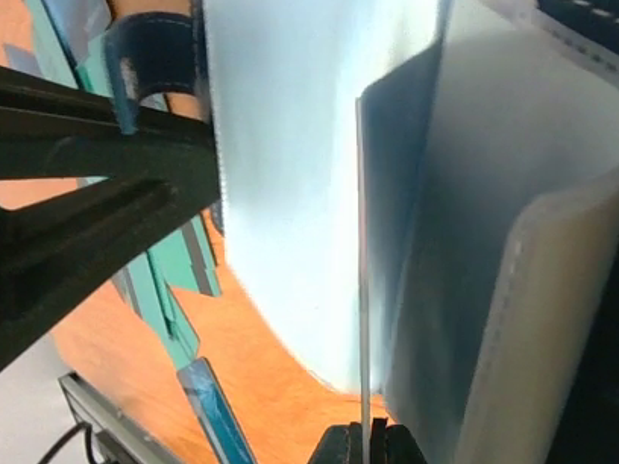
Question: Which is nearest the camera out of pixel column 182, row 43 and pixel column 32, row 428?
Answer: Pixel column 182, row 43

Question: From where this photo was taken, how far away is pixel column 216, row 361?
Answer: Roughly 0.247 m

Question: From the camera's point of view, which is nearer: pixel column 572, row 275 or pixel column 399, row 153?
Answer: Pixel column 572, row 275

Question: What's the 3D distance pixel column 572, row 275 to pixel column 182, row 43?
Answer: Roughly 0.115 m

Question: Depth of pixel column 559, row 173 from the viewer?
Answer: Roughly 0.073 m

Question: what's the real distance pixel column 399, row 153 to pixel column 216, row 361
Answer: Roughly 0.173 m

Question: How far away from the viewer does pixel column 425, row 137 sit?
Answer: Roughly 0.093 m

